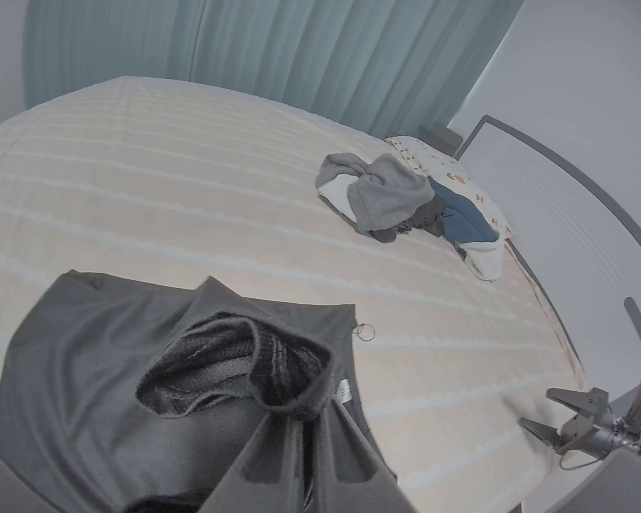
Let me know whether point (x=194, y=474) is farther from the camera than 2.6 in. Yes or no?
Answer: Yes.
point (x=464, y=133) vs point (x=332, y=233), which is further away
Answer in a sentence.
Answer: Comparing point (x=332, y=233) and point (x=464, y=133), the more distant object is point (x=464, y=133).
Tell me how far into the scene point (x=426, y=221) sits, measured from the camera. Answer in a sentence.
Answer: Along the camera's viewing axis, point (x=426, y=221) is 19.9 in out.
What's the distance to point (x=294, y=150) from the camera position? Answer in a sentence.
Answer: From the lens, point (x=294, y=150) is about 21.7 in away.
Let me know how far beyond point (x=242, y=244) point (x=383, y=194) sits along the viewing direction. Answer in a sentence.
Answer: The front-to-back separation from point (x=242, y=244) back to point (x=383, y=194) is 3.6 in.
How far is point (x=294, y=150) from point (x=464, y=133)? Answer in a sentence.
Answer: The segment joining point (x=294, y=150) and point (x=464, y=133) has a length of 52.2 in.
